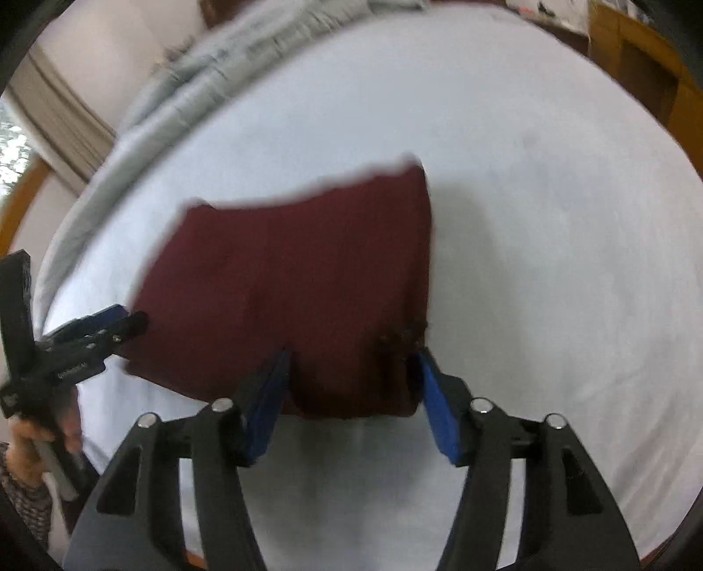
What's the additional depth of the point at (x=317, y=431) compared with the point at (x=219, y=411) (inches)? Digits only. -> 4.1
Any idea how far the point at (x=235, y=447) is from the point at (x=317, y=431) (inches)? Digits only. -> 5.0
i need the depth for the point at (x=326, y=123)
In inches, please. Digits only. -> 15.1
What's the depth to the point at (x=235, y=447) (inches)? Digits only. -> 2.5
Of the point at (x=260, y=229) and the point at (x=288, y=83), which one is farther from the camera? -> point at (x=288, y=83)
Measure the straight-line distance from the point at (x=260, y=229) to the point at (x=219, y=411). In inches, please. Digits only. -> 6.7
How far does the camera sit from the point at (x=527, y=312) (inches)? Digits only. -> 6.5
